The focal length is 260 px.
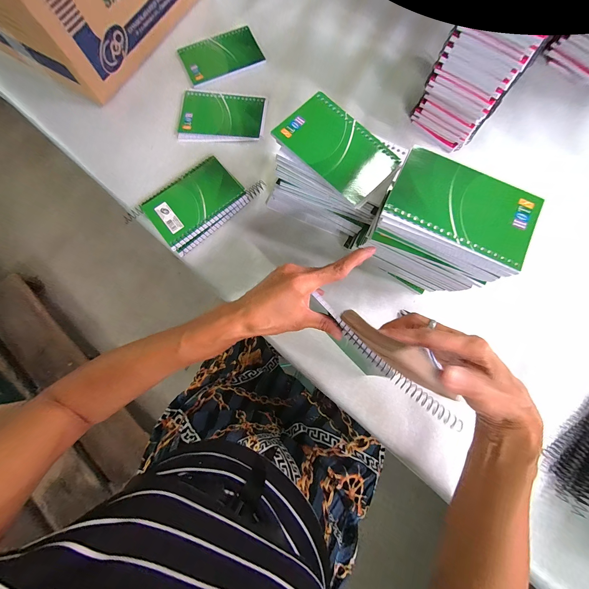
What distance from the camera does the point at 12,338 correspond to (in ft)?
3.540

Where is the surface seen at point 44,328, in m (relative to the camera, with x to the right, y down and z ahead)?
(-1.076, 0.146, 1.125)

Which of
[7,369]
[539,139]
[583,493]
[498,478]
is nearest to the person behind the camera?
[498,478]

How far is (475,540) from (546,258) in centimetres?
41.0

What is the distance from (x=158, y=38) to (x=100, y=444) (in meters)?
1.300

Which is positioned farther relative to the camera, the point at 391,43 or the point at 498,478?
the point at 391,43

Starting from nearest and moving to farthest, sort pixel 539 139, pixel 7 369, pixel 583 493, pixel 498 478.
pixel 498 478, pixel 583 493, pixel 539 139, pixel 7 369

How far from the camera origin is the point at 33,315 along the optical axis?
3.618ft

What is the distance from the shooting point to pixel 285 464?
365mm

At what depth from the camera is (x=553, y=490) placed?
31.8 centimetres

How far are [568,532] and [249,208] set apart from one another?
0.571 meters

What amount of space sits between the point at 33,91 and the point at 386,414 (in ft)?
2.679

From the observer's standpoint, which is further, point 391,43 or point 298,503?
point 391,43

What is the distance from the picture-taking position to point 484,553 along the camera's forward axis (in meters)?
0.240

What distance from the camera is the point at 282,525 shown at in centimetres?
30.8

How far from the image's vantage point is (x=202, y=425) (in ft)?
1.415

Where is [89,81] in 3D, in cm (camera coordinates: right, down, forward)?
(-30.6, -31.9, 39.0)

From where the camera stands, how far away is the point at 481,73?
0.324 meters

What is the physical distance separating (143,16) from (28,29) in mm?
156

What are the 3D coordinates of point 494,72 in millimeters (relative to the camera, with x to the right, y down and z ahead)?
(242, -268, 315)

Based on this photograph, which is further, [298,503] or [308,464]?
[308,464]

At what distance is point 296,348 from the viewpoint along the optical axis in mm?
354

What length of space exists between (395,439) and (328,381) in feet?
0.349
